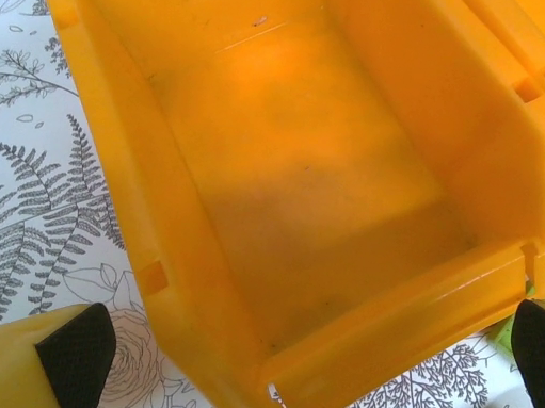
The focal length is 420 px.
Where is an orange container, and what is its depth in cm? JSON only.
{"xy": [339, 164], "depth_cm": 19.2}
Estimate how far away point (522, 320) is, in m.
0.091
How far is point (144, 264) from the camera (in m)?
0.105
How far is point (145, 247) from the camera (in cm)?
10.6
